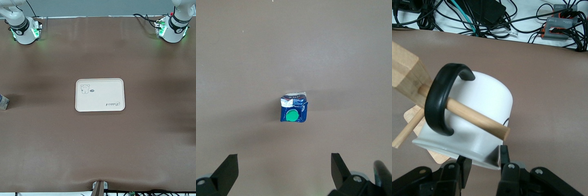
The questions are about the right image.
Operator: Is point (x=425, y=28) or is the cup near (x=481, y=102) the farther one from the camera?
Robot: Point (x=425, y=28)
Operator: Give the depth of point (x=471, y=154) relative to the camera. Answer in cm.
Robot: 13.6 cm
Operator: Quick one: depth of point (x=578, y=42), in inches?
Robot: 19.5 in
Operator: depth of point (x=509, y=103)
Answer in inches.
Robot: 6.5 in
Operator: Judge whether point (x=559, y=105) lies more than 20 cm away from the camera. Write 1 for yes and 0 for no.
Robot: 1
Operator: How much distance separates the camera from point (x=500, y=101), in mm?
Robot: 154 mm
